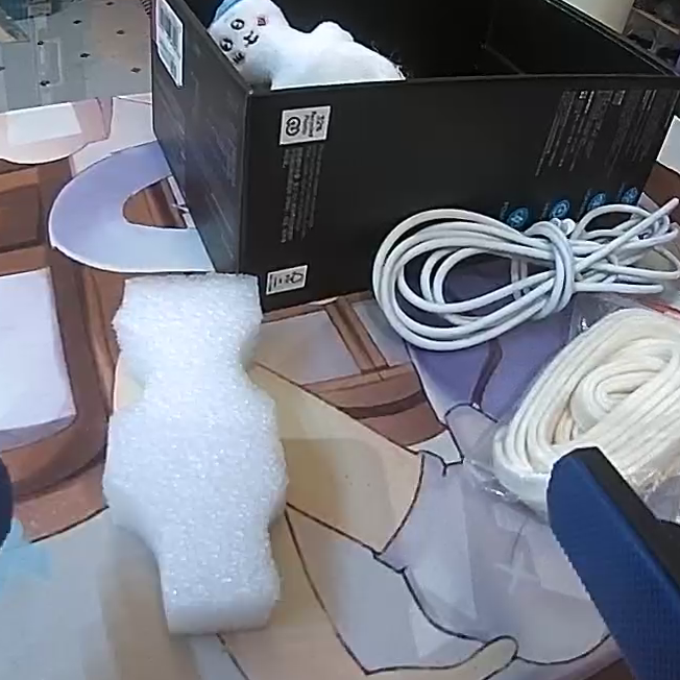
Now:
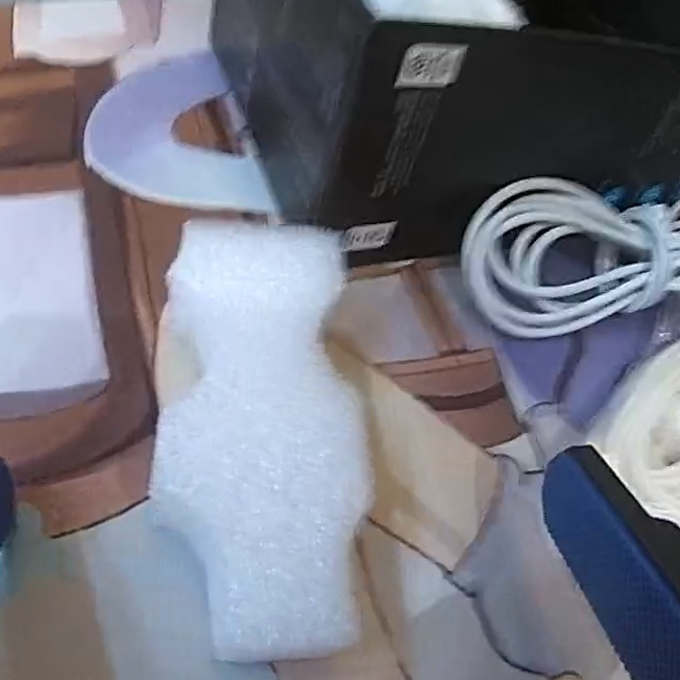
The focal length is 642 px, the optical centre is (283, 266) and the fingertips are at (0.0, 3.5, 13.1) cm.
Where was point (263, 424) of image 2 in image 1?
[190, 428]
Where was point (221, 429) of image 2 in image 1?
[155, 434]
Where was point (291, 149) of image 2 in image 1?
[215, 213]
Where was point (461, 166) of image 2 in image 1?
[363, 208]
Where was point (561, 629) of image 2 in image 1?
[492, 598]
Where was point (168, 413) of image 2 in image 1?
[113, 426]
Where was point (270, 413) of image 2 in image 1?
[196, 419]
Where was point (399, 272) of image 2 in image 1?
[324, 308]
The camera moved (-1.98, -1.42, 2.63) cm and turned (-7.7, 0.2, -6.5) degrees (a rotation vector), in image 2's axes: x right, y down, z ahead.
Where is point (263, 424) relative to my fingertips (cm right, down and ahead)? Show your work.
Same point in image 1: (190, 428)
Lens distortion: small
Without the rotation = (190, 428) rotated by (7.7, -0.2, 6.5) degrees = (177, 328)
Parallax in y = 328 − 424 = -96 px
Pixels from centre = 328 − 266 = 62 px
Depth = (focal length × move down − pixels from centre × move ahead) ÷ parallax = (642 × (-1.42) − 62 × 2.63) ÷ (-96) = (-911.64 − 163.06) ÷ (-96) = -1074.7 ÷ (-96) = 11.2 cm
Right of the camera = (x − centre x) × depth ÷ focal length = (263 − 283) × 11.2 ÷ 642 = -0.3 cm
Down from the camera = (y − centre y) × depth ÷ focal length = (424 − 266) × 11.2 ÷ 642 = 2.8 cm
Offset = (right, down, depth) − fingertips = (-0.3, 2.8, 11.2) − (0.0, 3.5, 13.1) = (-0.3, -0.7, -1.9) cm
Between the fingers? maybe
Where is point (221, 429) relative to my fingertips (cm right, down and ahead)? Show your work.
Same point in image 1: (155, 434)
Lens distortion: small
Without the rotation = (155, 434) rotated by (7.7, -0.2, 6.5) degrees = (143, 330)
Parallax in y = 330 − 429 = -99 px
Pixels from centre = 330 − 266 = 64 px
Depth = (focal length × move down − pixels from centre × move ahead) ÷ parallax = (642 × (-1.42) − 64 × 2.63) ÷ (-99) = (-911.64 − 168.32) ÷ (-99) = -1079.96 ÷ (-99) = 10.9 cm
Right of the camera = (x − centre x) × depth ÷ focal length = (221 − 283) × 10.9 ÷ 642 = -1.1 cm
Down from the camera = (y − centre y) × depth ÷ focal length = (429 − 266) × 10.9 ÷ 642 = 2.8 cm
Offset = (right, down, depth) − fingertips = (-1.1, 2.8, 10.9) − (0.0, 3.5, 13.1) = (-1.1, -0.7, -2.2) cm
Between the fingers? maybe
